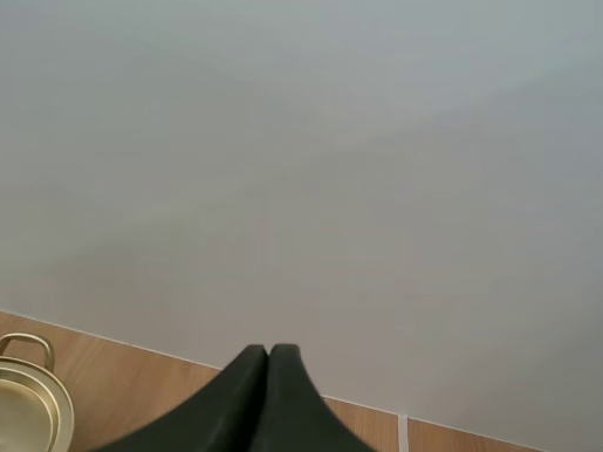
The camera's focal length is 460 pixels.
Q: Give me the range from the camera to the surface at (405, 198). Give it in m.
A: Roughly 0.407 m.
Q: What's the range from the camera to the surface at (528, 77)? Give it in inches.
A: Roughly 13.5 in.
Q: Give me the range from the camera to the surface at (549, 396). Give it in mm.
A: Roughly 502 mm.
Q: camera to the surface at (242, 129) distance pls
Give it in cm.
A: Roughly 39.8 cm.
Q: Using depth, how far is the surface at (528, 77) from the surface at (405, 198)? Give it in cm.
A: Roughly 13.6 cm.
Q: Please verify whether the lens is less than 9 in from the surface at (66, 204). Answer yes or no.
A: No.
